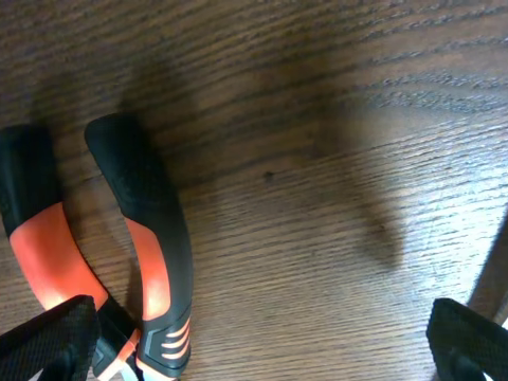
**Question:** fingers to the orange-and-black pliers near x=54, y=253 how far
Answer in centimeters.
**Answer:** Measured at the fingertips, my distance to the orange-and-black pliers near x=54, y=253 is 6.8 centimetres.

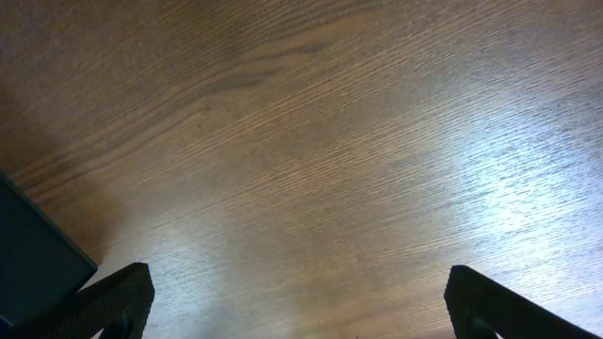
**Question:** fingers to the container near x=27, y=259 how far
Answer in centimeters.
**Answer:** Measured at the fingertips, my distance to the container near x=27, y=259 is 30.8 centimetres.

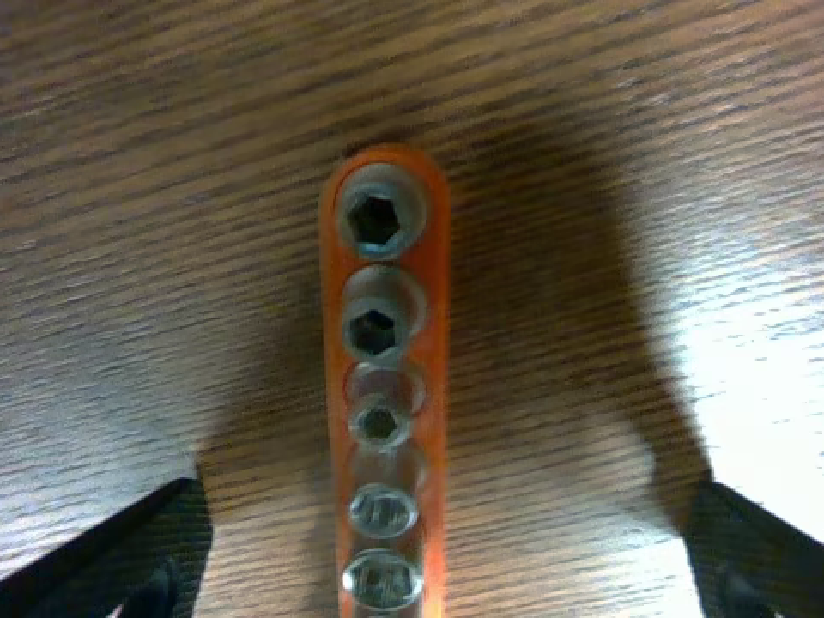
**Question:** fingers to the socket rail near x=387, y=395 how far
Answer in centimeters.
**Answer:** Measured at the fingertips, my distance to the socket rail near x=387, y=395 is 3.7 centimetres.

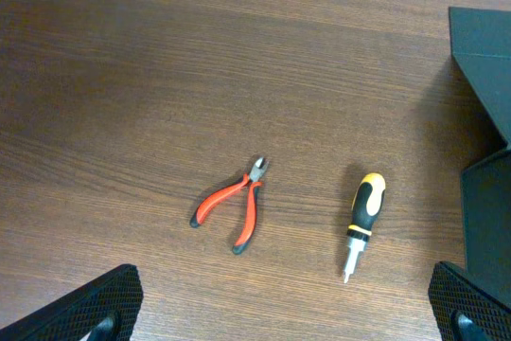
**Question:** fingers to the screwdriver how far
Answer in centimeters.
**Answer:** Measured at the fingertips, my distance to the screwdriver is 24.0 centimetres.

